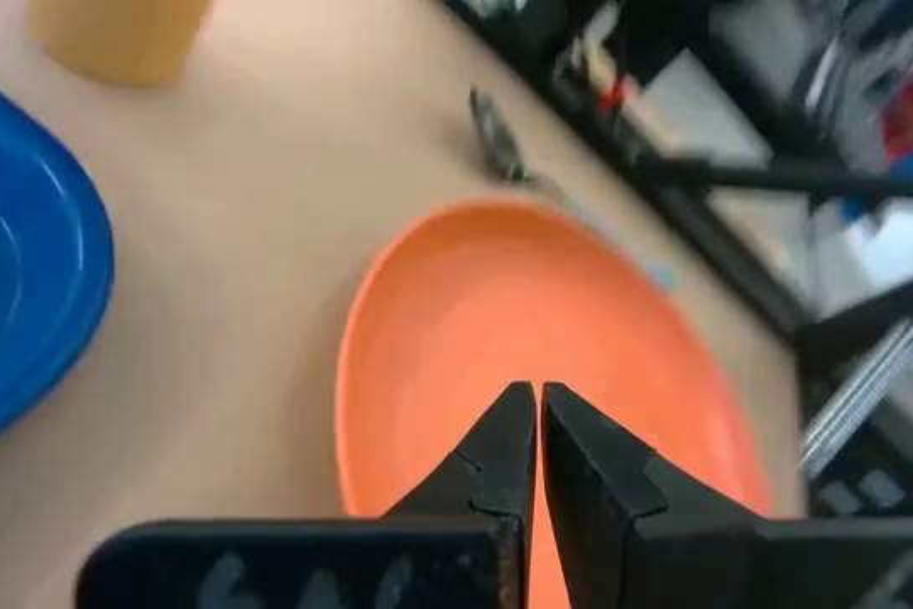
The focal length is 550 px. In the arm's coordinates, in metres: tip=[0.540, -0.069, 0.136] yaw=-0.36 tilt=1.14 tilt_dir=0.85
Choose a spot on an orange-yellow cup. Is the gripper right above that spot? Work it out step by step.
Orange-yellow cup: at (120, 41)
Spot straight below the gripper: (299, 539)
Gap right in the image ≈ -0.117 m
Gap up in the image ≈ 0.150 m
Image right, in the arm's axes = (cos(yaw), sin(yaw)) = (cos(-0.36), sin(-0.36)) = (0.936, -0.352)
Image up, in the arm's axes = (-sin(yaw), cos(yaw)) = (0.352, 0.936)
Move = gap right × image right + gap up × image up = -0.117 × (0.936, -0.352) + 0.150 × (0.352, 0.936) = (-0.057, 0.182) m
Goal = tip + move = (0.540, -0.069) + (-0.057, 0.182) = (0.483, 0.113) m
Distance to move = √((-0.057)² + 0.182²) = 0.191 m
Lined up (within 0.02 m)? 0.191 ≥ 0.02, so no
